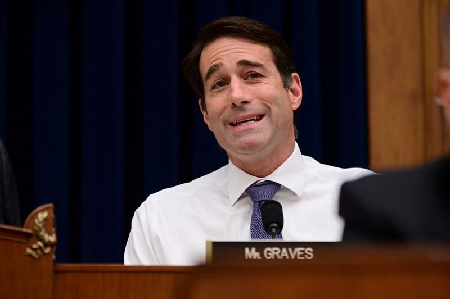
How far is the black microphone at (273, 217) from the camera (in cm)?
445.1
